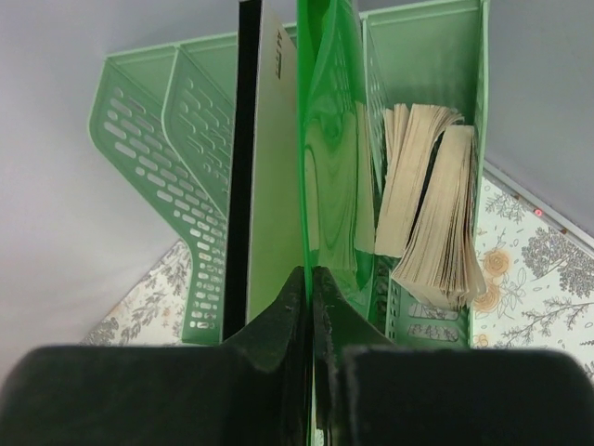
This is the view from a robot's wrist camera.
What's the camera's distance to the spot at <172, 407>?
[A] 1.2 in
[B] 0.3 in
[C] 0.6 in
A
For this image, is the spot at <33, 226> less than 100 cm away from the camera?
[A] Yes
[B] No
A
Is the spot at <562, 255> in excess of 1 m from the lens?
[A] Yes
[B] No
B
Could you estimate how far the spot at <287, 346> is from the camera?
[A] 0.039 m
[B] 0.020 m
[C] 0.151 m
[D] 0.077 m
D
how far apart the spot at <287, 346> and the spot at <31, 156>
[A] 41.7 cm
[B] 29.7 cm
A
